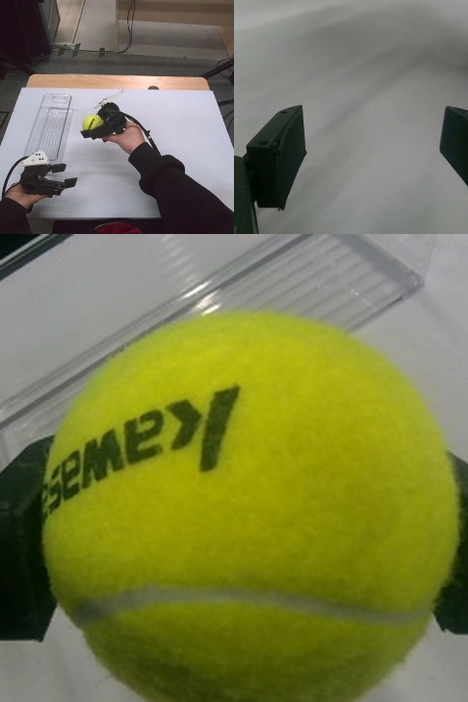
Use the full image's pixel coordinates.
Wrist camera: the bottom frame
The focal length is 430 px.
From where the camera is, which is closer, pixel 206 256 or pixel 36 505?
pixel 36 505

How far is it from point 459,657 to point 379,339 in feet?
0.50

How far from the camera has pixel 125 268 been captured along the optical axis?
0.25 m

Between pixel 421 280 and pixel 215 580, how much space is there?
242 millimetres

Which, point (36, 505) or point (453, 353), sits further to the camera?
point (453, 353)

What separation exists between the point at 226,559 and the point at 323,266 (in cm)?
25.3

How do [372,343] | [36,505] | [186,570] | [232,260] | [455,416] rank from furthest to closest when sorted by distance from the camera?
[232,260]
[372,343]
[455,416]
[36,505]
[186,570]

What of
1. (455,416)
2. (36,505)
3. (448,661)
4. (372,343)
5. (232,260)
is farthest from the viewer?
(232,260)

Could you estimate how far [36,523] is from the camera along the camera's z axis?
75 mm

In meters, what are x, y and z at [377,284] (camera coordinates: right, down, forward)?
(0.079, -0.102, 0.244)

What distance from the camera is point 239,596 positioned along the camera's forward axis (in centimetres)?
5.1

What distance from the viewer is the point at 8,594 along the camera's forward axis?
71mm

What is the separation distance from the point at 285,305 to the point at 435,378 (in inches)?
3.62

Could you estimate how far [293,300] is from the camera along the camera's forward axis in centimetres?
25.3

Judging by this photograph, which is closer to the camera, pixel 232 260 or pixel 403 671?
pixel 403 671

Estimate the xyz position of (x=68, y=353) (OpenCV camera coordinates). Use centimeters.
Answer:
(-10.7, -7.4, 26.8)

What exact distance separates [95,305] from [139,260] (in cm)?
3.8

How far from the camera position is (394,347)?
228mm

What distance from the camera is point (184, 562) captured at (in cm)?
5.0

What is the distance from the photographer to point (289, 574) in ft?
0.17

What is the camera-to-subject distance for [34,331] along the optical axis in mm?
243

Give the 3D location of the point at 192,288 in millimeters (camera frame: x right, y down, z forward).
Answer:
(-27, -115, 274)

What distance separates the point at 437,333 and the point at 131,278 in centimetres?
17.7
